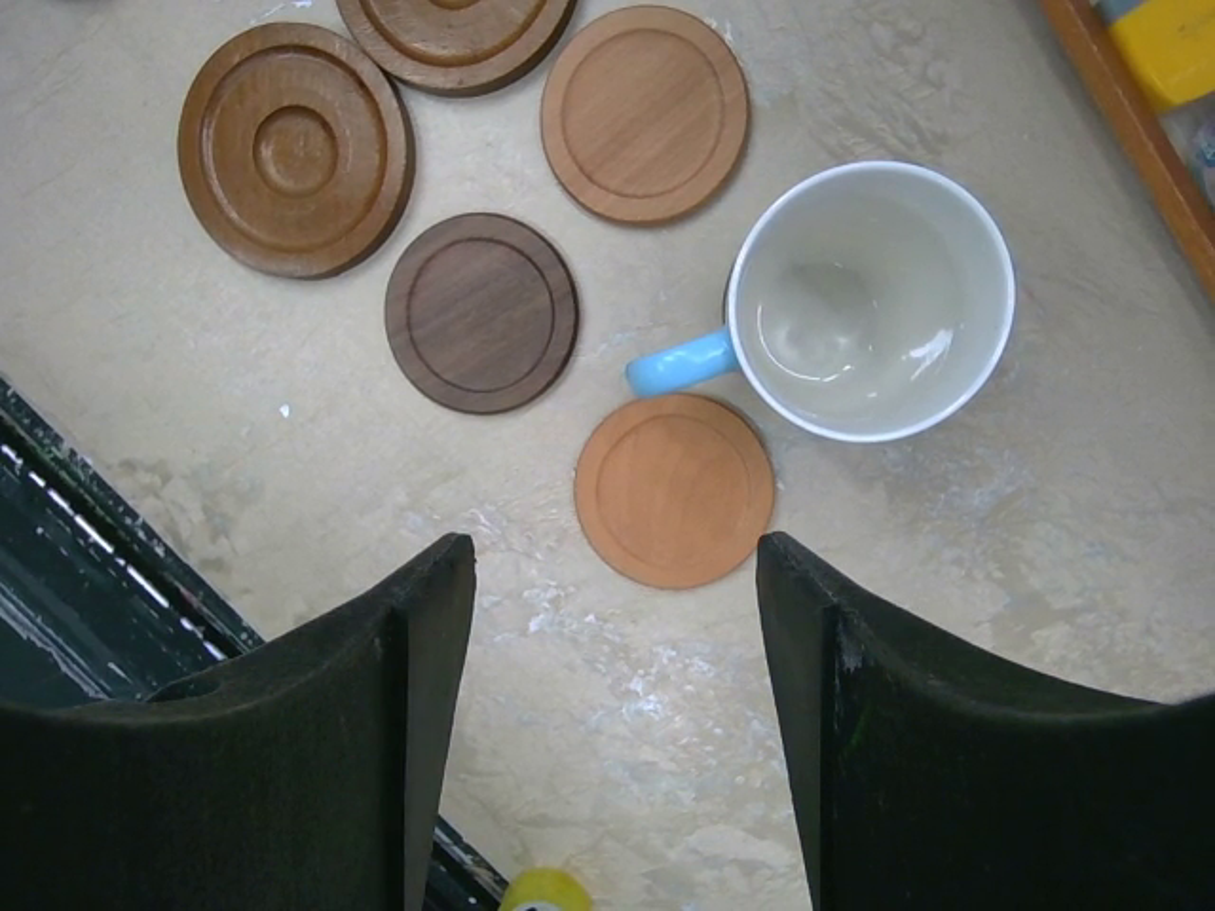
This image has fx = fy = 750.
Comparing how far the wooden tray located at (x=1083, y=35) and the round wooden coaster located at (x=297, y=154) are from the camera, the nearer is the wooden tray.
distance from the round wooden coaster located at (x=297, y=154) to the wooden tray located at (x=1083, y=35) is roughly 326 mm
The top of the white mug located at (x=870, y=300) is 109 mm above the table.
